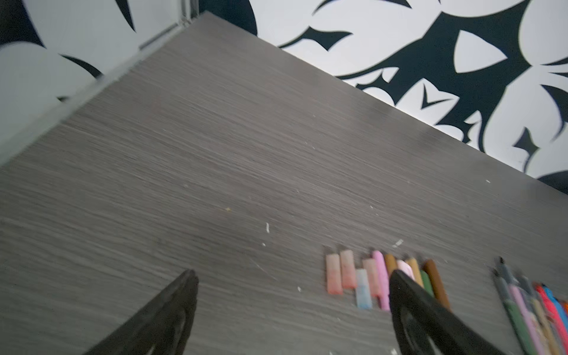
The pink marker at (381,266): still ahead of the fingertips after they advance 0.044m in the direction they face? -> Yes
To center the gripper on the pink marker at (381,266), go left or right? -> My answer: right.
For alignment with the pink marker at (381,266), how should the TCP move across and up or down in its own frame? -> You'd move 0.112m to the right and 0.119m down.
